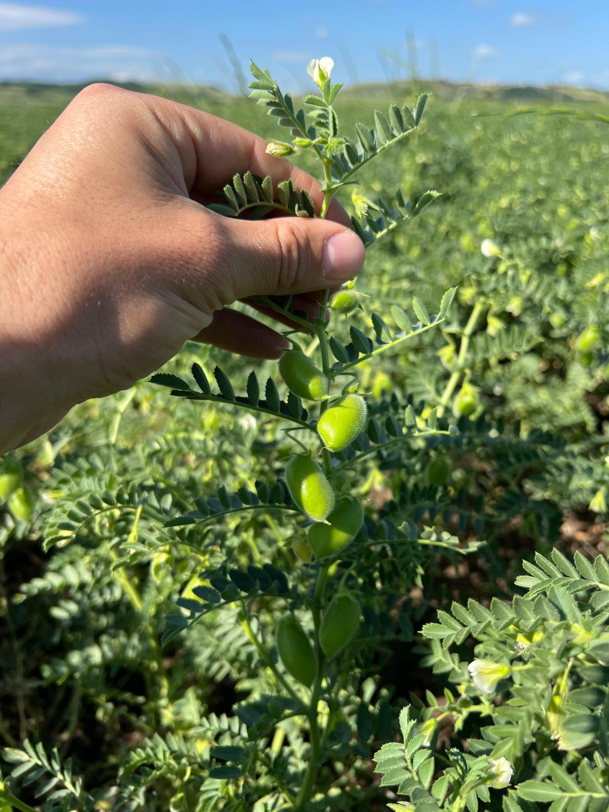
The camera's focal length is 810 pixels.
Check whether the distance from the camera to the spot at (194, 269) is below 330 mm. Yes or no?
yes

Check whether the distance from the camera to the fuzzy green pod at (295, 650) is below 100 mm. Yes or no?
no

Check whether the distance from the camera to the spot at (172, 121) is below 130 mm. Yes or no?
no

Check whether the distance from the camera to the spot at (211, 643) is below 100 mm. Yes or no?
no

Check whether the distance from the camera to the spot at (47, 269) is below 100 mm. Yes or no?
no

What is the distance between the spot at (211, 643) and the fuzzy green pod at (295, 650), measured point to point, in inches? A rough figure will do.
4

